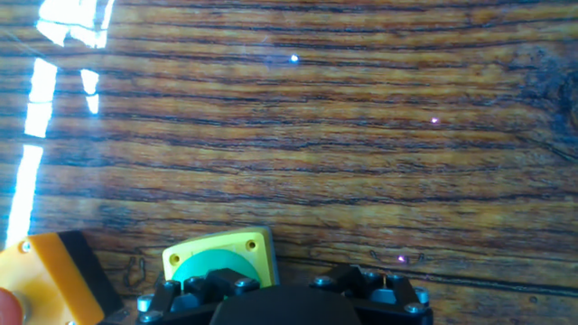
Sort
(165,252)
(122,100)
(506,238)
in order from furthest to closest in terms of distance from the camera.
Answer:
(122,100)
(506,238)
(165,252)

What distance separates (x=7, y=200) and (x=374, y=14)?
1.165ft

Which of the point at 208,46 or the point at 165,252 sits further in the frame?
the point at 208,46

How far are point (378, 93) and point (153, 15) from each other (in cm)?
21.0

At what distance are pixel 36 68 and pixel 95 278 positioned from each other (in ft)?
0.631

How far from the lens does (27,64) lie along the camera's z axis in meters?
0.364

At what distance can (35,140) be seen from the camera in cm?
35.7

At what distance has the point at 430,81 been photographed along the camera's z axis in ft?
1.136

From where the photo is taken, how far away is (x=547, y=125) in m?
0.339

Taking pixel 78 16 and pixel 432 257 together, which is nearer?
pixel 432 257

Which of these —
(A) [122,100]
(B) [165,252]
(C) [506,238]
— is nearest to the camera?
(B) [165,252]

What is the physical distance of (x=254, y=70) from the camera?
1.162ft

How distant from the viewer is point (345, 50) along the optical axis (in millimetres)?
352

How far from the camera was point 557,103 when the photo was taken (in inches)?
13.40

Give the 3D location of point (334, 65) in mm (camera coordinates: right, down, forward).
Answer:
(37, -80, 351)

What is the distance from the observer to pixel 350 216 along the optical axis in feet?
1.112

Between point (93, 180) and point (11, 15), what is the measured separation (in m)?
0.171

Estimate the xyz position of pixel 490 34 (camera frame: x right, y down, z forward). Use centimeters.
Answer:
(16.9, -10.5, 34.8)

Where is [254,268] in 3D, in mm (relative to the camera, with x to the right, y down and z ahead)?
(-24, 72, 265)

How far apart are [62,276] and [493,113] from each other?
1.167 ft

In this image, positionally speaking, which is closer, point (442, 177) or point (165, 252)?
point (165, 252)

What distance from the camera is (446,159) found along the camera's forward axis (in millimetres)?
340

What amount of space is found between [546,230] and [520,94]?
11.3 centimetres
